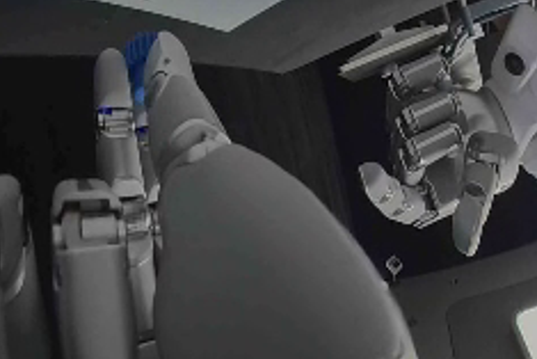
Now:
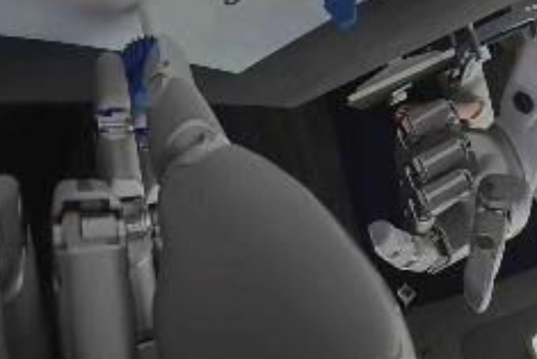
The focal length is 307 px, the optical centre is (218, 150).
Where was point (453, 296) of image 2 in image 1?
[439, 269]
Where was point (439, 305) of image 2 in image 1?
[426, 277]
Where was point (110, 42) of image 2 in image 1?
out of view
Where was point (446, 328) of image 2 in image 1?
[433, 300]
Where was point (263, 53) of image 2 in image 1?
[252, 12]
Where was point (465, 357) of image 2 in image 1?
[450, 330]
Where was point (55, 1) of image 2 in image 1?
out of view
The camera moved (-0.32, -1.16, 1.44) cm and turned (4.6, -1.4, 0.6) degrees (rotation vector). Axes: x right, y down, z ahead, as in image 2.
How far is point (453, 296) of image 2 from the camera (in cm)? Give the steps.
Same point in image 1: (439, 269)
Lens distortion: too large to triangulate
Depth by eye ≈ 256.3 cm
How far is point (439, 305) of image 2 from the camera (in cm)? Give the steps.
Same point in image 1: (426, 277)
Lens distortion: too large to triangulate
Depth by eye ≈ 257.0 cm
